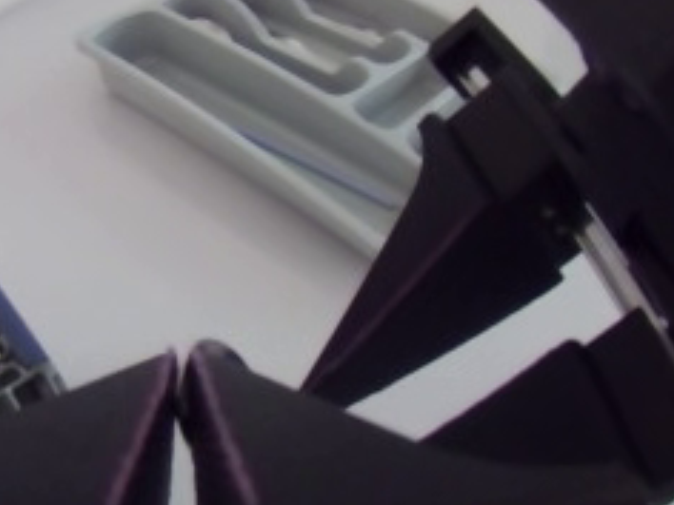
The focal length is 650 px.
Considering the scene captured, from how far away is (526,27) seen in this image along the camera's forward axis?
2.281 feet

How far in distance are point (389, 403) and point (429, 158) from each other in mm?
258

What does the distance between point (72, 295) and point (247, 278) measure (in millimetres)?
119

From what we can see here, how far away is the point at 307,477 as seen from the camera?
5.2 centimetres

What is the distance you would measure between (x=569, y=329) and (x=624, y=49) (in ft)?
1.25

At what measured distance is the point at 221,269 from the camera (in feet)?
1.43

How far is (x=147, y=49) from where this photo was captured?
1.907ft

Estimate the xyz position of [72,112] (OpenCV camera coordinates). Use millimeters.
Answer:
(-238, -128, 544)

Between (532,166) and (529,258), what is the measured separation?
0.03 metres

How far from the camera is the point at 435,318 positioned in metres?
0.15

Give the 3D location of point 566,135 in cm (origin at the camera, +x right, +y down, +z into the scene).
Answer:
(4.6, -2.2, 12.2)

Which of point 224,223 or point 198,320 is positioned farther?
point 224,223

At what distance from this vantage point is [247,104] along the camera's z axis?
54.6cm

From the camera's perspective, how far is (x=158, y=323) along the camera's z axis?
402 mm

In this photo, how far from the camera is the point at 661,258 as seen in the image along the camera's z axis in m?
0.11

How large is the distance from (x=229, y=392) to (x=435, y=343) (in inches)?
3.54

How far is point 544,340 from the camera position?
415mm

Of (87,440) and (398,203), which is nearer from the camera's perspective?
(87,440)

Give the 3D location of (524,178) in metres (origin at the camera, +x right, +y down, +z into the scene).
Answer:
(0.039, -0.014, 0.129)

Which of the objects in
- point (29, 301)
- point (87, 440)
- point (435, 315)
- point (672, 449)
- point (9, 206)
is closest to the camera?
point (87, 440)

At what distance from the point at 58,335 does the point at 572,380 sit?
1.174 feet

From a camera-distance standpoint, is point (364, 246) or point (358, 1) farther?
point (358, 1)

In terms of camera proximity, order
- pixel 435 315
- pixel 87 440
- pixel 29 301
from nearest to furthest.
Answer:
pixel 87 440 → pixel 435 315 → pixel 29 301
